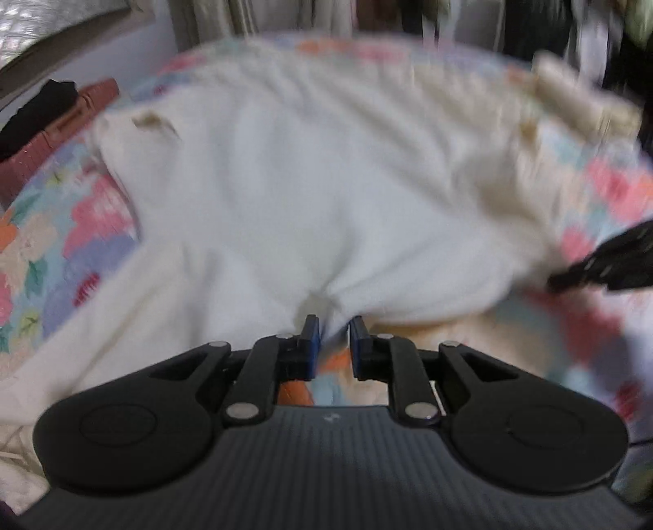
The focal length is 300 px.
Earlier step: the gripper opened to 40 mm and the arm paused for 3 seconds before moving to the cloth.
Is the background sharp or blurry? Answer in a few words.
It is blurry
Checking: how far is the white fleece at column 327, row 184 from my camera right now? Give it in cm.
30.5
which one is more distant the spot at pixel column 152, row 79 or the spot at pixel column 417, row 101
spot at pixel column 152, row 79
Measure how far the white fleece at column 327, row 184 and the spot at pixel column 152, row 79 are from each other. Give it in cm.
75.7
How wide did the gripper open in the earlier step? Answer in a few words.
40 mm
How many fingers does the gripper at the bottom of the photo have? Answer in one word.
Two
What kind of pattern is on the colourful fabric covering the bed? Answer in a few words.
A floral print
